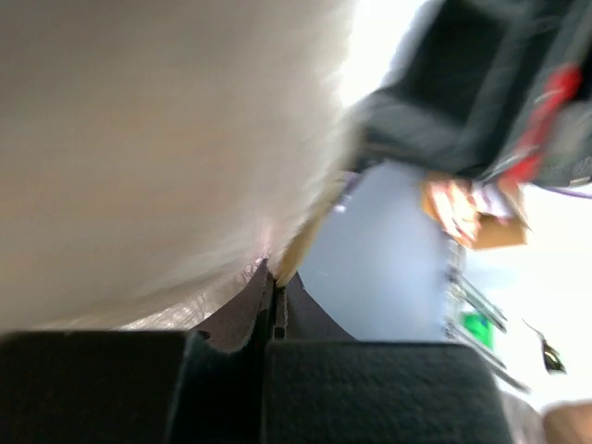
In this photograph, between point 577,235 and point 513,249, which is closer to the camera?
point 577,235

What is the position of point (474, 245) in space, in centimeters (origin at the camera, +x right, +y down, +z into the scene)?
(42.3, 5.0, 84.8)

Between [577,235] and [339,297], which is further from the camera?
[577,235]

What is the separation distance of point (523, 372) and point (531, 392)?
68 millimetres

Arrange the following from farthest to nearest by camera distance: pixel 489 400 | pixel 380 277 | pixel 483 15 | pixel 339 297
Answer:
pixel 380 277 → pixel 339 297 → pixel 483 15 → pixel 489 400

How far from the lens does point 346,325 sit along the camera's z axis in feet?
1.726

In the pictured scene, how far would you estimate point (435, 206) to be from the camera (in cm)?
76.0

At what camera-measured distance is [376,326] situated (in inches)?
22.57

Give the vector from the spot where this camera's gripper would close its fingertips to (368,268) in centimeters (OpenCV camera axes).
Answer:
(12.6, 5.4, 43.7)

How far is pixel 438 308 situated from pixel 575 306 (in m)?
0.425

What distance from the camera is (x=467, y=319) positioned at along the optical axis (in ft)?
2.580

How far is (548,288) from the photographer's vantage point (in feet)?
2.891

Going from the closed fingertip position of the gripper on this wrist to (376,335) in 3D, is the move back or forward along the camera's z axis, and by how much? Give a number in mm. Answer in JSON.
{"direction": "forward", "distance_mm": 420}

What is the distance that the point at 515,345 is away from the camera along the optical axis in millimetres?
927

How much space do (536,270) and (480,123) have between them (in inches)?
38.97

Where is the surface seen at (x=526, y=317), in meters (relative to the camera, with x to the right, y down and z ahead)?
(0.609, 0.245, 0.939)

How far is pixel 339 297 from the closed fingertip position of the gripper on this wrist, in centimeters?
39.6

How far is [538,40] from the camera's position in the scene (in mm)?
57

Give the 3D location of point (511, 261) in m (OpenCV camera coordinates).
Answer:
(0.526, 0.090, 0.872)

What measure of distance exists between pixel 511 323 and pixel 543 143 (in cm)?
106.2

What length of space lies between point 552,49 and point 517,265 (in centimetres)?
96.9

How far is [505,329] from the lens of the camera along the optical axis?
3.015ft

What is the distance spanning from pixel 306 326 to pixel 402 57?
57 mm

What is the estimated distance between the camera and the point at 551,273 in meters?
0.859

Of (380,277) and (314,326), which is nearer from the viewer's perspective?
(314,326)

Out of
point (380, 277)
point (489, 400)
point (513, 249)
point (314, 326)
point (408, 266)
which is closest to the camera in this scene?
point (489, 400)

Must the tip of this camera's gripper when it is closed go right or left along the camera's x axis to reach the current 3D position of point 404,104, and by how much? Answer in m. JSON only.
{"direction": "right", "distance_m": 0.022}
